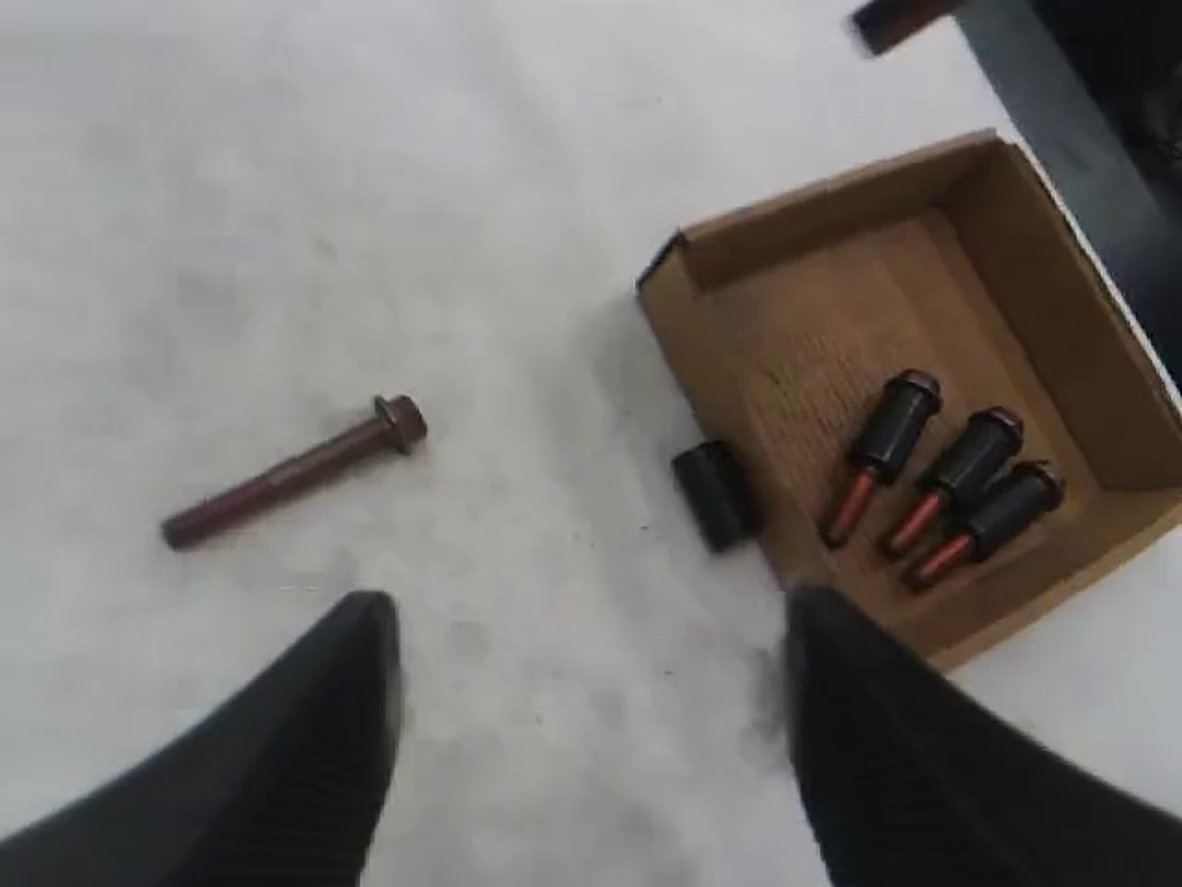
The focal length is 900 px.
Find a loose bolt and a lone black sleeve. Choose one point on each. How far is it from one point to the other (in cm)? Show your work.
Loose bolt: at (298, 472), depth ≈ 25.2 cm
Lone black sleeve: at (713, 496), depth ≈ 28.6 cm
Gap in the image plane ≈ 12.0 cm
Depth gap = 28.6 - 25.2 = 3.4 cm
Distance = √(gap in the image plane² + depth gap²) = √(12.0² + 3.4²) = 12.5 cm
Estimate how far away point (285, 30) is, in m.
0.313
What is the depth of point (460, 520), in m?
0.272
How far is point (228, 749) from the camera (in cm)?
7.9
